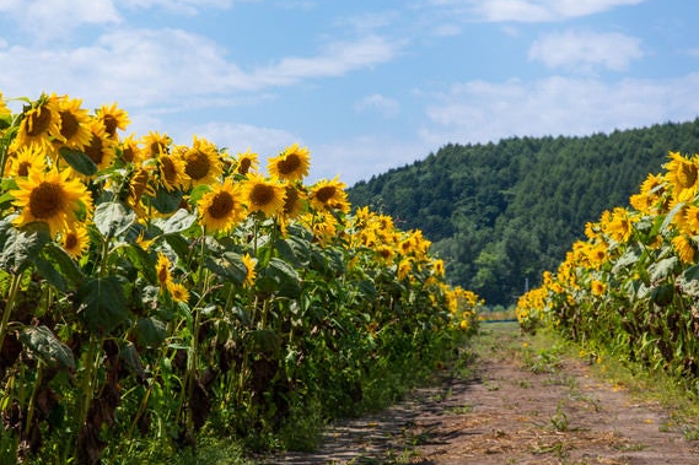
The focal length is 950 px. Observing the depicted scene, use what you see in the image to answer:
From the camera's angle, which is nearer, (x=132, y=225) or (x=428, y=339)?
(x=132, y=225)

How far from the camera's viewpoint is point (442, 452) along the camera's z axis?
590cm

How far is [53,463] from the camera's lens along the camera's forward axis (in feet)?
13.2

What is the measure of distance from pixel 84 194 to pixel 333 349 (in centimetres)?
385

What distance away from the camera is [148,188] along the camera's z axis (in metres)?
3.96

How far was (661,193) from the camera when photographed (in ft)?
21.4

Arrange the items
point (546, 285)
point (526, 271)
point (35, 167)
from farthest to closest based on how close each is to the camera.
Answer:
1. point (526, 271)
2. point (546, 285)
3. point (35, 167)

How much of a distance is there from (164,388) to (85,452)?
1.33 m

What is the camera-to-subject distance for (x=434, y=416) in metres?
7.51

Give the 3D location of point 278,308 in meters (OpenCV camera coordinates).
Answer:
(-0.48, 0.52, 6.42)

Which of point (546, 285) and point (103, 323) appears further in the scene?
point (546, 285)

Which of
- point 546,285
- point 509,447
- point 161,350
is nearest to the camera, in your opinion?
point 161,350

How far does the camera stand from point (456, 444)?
6.13 m

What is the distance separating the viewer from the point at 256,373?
222 inches

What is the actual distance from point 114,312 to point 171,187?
1190mm

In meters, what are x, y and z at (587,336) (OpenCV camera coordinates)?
(3.60, 1.58, 14.30)

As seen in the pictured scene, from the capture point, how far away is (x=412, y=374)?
9.96 meters

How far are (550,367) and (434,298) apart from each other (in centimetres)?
190

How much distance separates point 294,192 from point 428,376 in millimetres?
5410

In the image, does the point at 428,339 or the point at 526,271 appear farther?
the point at 526,271

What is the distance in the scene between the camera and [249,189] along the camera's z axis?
16.9 feet

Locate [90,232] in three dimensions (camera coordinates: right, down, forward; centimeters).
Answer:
(-101, 0, 368)

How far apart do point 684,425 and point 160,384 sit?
365 cm
